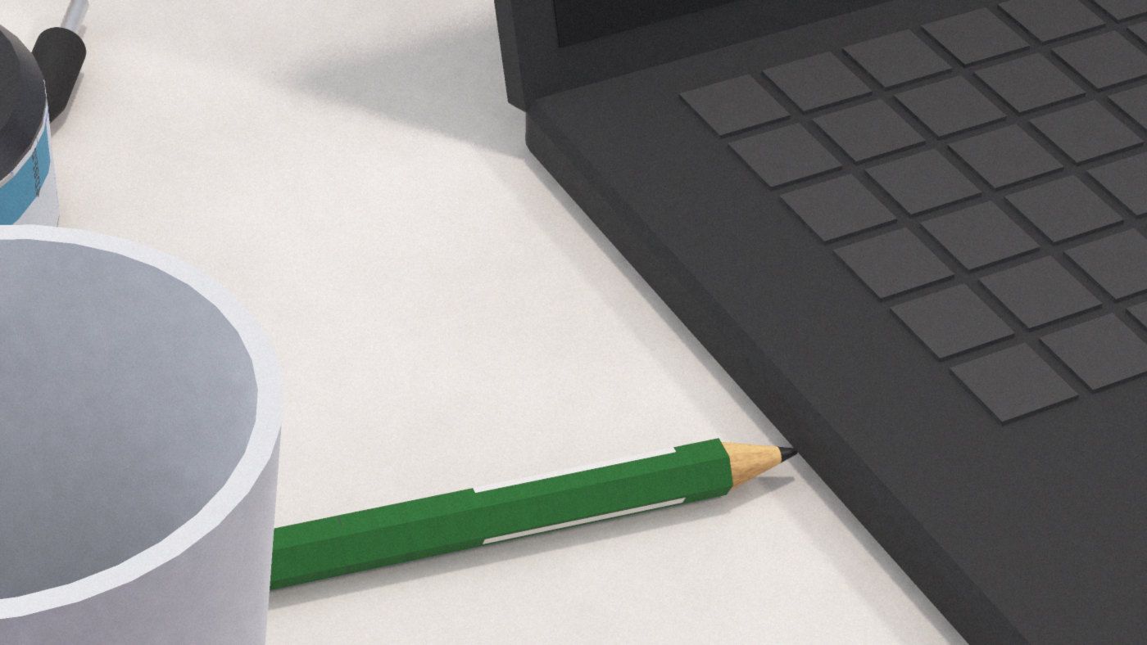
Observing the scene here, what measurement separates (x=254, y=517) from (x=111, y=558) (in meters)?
0.062

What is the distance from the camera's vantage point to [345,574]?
18.28 inches

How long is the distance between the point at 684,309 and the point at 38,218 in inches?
4.69

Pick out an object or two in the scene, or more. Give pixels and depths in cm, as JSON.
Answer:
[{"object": "plug", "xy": [61, 56], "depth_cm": 56.7}]

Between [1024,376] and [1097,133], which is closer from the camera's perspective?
[1024,376]

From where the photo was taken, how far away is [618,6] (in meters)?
0.557

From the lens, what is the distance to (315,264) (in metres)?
0.531

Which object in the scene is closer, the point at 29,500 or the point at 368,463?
the point at 29,500

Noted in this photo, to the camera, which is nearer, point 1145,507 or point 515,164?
point 1145,507

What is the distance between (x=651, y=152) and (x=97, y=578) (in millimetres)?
254

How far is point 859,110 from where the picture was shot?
0.553 meters

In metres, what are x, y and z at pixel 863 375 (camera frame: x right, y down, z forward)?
(0.050, 0.009, 0.490)

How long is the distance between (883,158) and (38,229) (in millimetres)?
229

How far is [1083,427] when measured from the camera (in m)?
0.481

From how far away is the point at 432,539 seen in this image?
0.464 meters

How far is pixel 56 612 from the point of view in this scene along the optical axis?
0.987ft

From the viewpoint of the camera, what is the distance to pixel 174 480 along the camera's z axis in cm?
36.3

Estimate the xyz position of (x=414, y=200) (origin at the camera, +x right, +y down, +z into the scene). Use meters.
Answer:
(-0.031, -0.024, 0.548)
